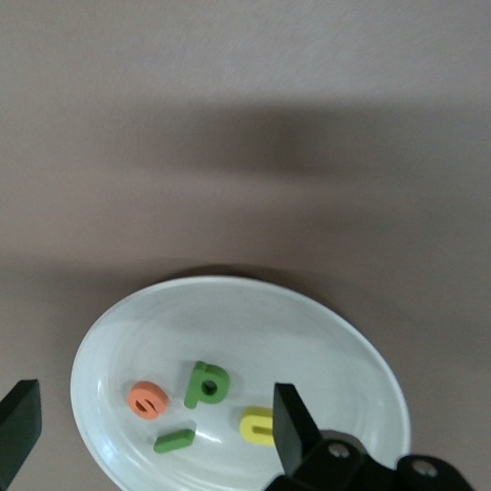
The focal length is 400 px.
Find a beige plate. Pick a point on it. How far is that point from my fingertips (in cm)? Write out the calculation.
Where the fingertips would meet: pixel (160, 391), depth ~ 16.4 cm
Beige plate: pixel (266, 322), depth ~ 22.6 cm
Ahead = object depth - fingertip depth = 22.6 - 16.4 = 6.2 cm
Right of the fingertips ~ 5.6 cm
Down from the fingertips ~ -1.6 cm
Distance = sqrt(ahead**2 + right**2 + down**2) = sqrt(6.2**2 + 5.6**2 + (-1.6)**2) = 8.5 cm
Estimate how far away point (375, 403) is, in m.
0.219
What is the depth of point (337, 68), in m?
0.179
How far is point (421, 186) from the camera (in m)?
0.187
